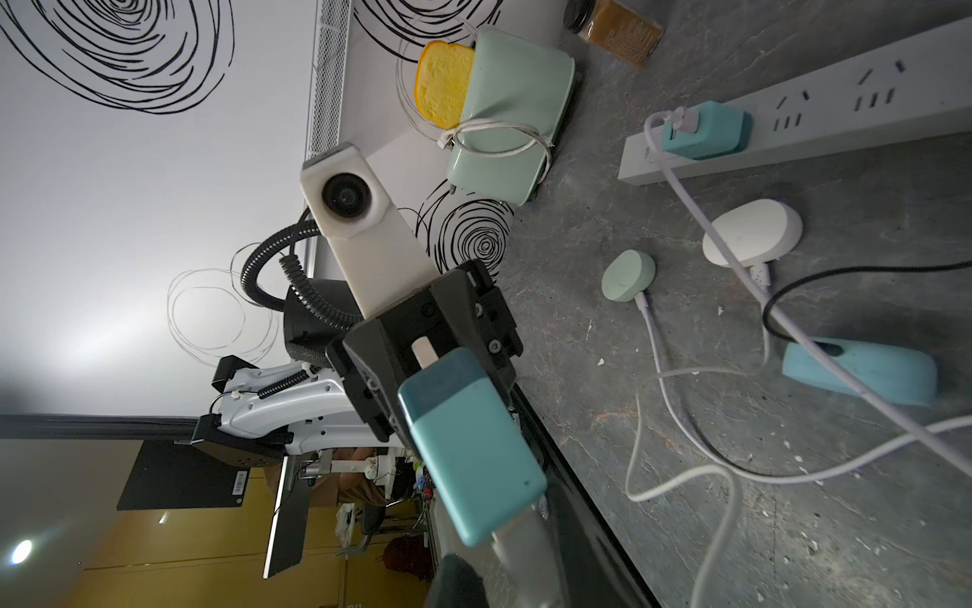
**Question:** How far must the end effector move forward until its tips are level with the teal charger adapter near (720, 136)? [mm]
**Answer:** About 226 mm along the axis.

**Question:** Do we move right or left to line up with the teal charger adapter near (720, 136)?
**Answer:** Should be right.

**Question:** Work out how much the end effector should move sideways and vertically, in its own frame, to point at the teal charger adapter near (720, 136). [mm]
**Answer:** Move the gripper 181 mm to the right and 78 mm up.

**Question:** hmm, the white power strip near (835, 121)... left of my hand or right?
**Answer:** From what I can see, right.

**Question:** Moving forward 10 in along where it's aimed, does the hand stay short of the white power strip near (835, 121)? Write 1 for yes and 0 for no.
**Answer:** 0

